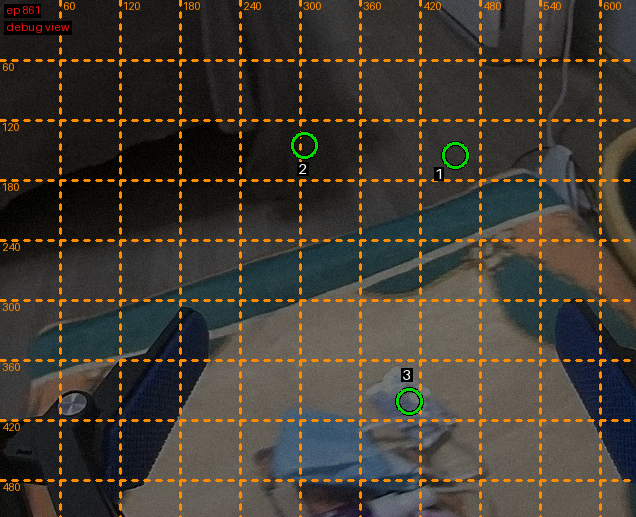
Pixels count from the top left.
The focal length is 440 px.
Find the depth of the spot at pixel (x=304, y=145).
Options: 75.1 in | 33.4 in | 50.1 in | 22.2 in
33.4 in
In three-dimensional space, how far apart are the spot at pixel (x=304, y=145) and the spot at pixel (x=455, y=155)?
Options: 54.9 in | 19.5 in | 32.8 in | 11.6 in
11.6 in
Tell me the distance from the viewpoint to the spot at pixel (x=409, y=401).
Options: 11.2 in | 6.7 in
11.2 in
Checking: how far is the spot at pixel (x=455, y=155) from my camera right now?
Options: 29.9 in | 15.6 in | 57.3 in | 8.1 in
29.9 in
